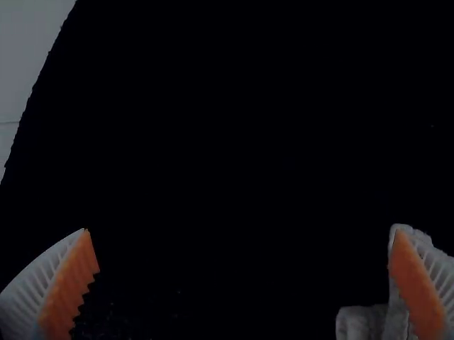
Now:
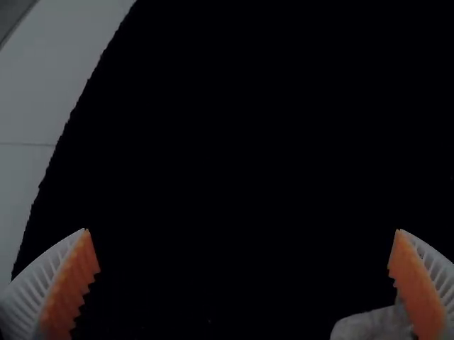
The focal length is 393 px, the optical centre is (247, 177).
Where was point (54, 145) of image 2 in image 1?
[17, 121]
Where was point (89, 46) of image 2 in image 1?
[50, 18]
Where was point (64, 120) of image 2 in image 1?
[27, 94]
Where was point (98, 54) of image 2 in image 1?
[59, 24]
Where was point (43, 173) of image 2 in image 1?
[9, 151]
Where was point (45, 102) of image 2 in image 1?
[8, 79]
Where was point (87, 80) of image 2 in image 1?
[48, 52]
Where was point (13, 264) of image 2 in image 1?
out of view
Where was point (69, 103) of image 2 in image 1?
[31, 77]
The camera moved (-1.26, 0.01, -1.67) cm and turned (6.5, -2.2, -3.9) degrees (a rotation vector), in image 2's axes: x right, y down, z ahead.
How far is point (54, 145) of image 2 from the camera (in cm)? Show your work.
Match in image 1: (17, 121)
Lens distortion: too large to triangulate
Depth by eye: about 30.6 cm
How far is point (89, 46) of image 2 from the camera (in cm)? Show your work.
Match in image 1: (50, 18)
Lens distortion: too large to triangulate
Depth by eye: about 37.8 cm
